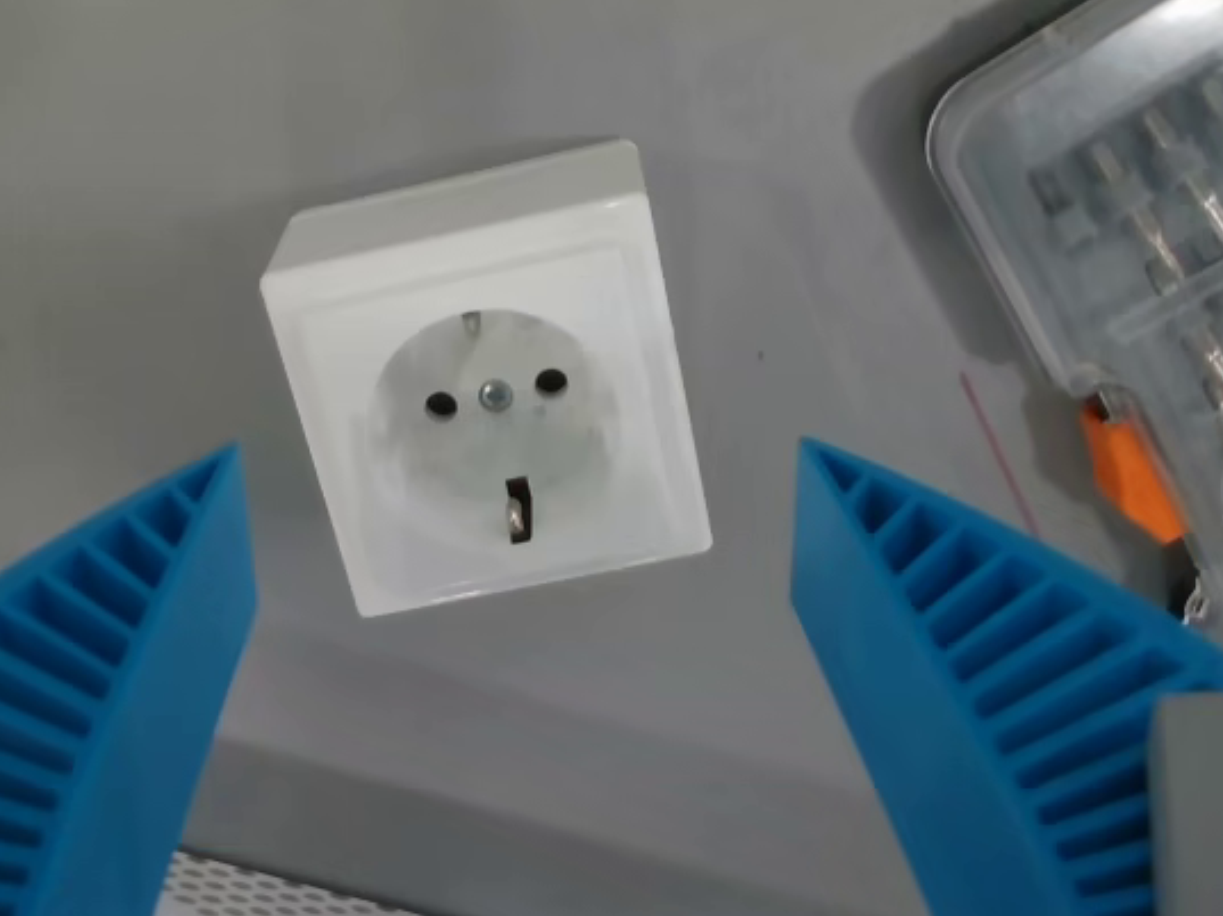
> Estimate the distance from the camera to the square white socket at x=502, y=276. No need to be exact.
Somewhere near 210 mm.
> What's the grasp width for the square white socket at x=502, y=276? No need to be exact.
About 60 mm.
